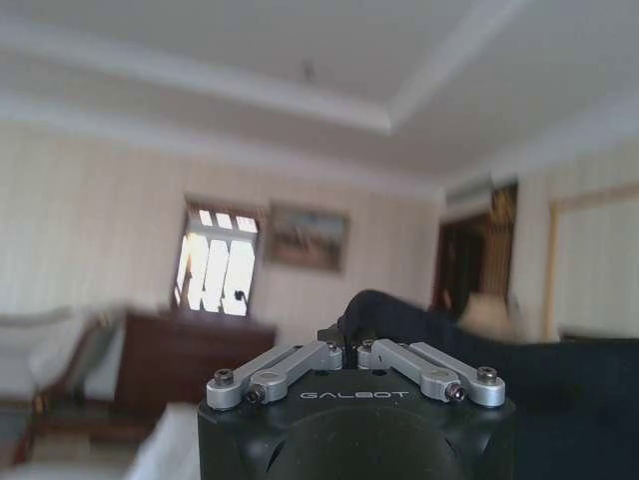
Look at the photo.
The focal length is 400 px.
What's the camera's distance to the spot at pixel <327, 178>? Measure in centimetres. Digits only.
387.1
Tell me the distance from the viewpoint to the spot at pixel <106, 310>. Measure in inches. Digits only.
107.7
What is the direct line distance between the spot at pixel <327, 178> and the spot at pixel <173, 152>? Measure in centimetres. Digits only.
145.9
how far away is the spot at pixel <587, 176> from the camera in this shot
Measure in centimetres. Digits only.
234.4
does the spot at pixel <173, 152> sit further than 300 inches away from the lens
no
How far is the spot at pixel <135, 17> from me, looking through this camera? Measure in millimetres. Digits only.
2206
